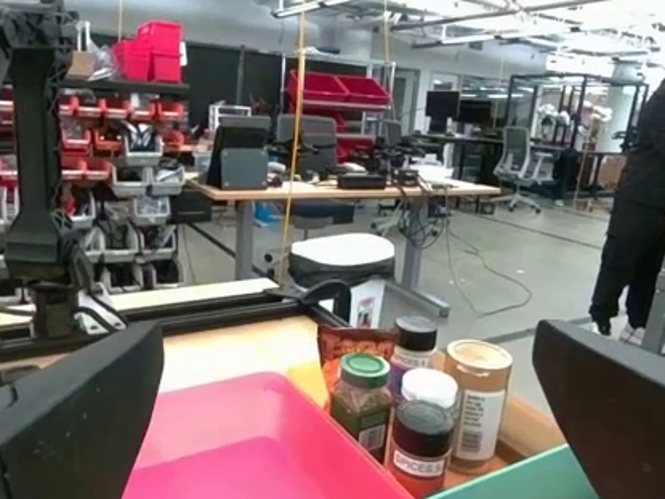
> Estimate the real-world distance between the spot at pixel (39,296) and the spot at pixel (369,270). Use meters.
1.501 m
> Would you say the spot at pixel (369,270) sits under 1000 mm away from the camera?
no
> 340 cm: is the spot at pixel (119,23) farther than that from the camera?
yes
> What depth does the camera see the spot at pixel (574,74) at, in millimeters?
5672 mm
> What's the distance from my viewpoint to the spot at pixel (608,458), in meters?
0.089 m
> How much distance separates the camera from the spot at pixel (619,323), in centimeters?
302.3 cm
